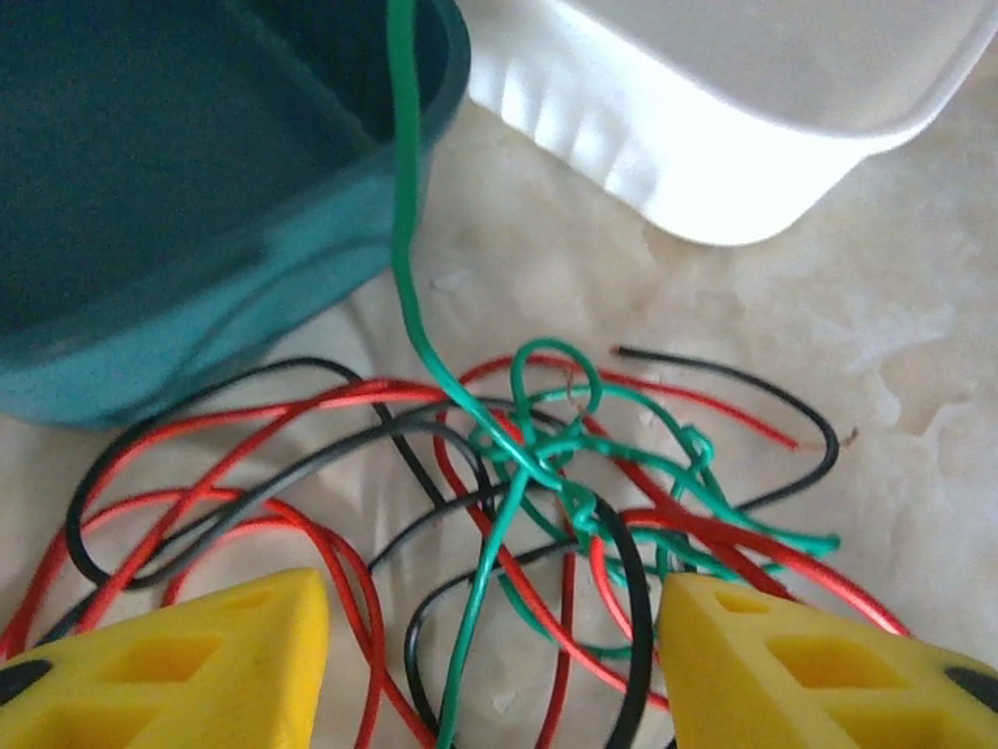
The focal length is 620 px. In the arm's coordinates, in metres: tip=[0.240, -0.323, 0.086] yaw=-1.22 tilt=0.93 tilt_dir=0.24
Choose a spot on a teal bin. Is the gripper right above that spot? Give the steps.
Teal bin: at (156, 359)
Spot straight below the gripper: (453, 635)
Offset right in the picture ≈ -0.074 m
Offset up in the picture ≈ 0.055 m
Picture right, in the arm's axes = (cos(yaw), sin(yaw)) = (cos(-1.22), sin(-1.22)) = (0.344, -0.939)
Picture up, in the arm's axes = (-sin(yaw), cos(yaw)) = (0.939, 0.344)
Move = offset right · picture right + offset up · picture up = -0.074 · (0.344, -0.939) + 0.055 · (0.939, 0.344) = (0.026, 0.088) m
New position = tip + move = (0.240, -0.323) + (0.026, 0.088) = (0.266, -0.235) m
Distance to move = √(0.026² + 0.088²) = 0.092 m
Lined up (within 0.02 m)? 0.092 ≥ 0.02, so no
